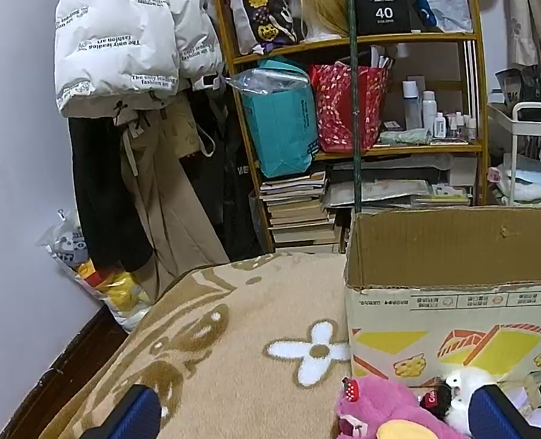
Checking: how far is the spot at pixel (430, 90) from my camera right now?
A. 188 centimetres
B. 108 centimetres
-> B
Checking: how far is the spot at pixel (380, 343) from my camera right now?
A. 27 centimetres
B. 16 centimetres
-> A
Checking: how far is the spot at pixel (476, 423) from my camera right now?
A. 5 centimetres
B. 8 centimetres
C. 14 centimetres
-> B
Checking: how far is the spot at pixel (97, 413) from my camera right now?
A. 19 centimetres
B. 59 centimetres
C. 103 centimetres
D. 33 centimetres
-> D
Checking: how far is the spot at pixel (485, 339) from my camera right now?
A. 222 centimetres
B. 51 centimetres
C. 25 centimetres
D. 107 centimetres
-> C
